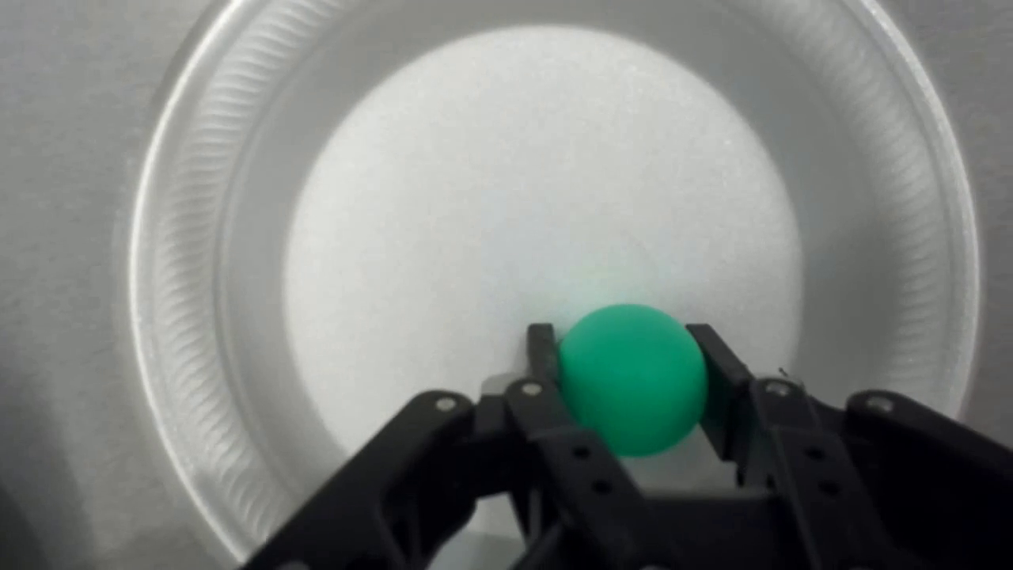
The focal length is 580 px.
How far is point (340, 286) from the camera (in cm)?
17.5
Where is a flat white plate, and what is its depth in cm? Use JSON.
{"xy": [444, 181], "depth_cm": 17.3}
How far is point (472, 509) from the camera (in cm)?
12.2
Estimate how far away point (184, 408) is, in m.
0.16
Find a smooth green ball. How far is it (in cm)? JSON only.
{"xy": [633, 379], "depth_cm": 13.6}
